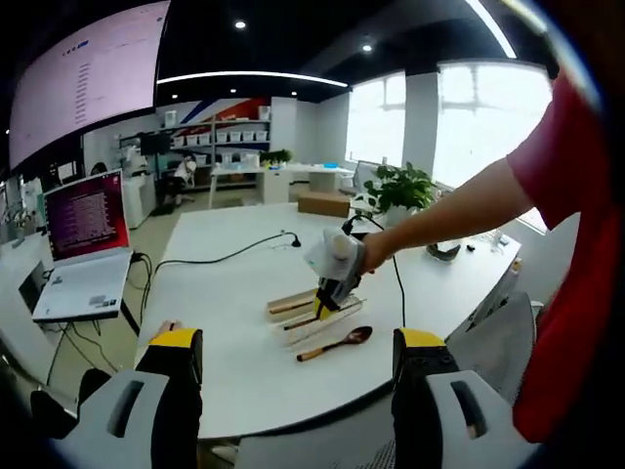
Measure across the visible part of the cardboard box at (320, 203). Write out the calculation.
True span ≈ 29.1 cm
Endpoints: (298, 200), (348, 207)
Apparent span = √((348 - 298)² + (207 - 200)²) = 50 px
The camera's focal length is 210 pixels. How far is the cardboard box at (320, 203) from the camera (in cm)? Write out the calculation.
Distance = focal length · true span / apparent span = 210 · 29.1 / 50 = 122.2 cm
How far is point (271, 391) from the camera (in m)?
0.291
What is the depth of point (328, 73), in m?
3.645
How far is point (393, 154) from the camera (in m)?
3.239
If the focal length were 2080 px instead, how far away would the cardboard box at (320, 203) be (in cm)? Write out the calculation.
Distance = focal length · true span / apparent span = 2080 · 29.1 / 50 = 1210.6 cm
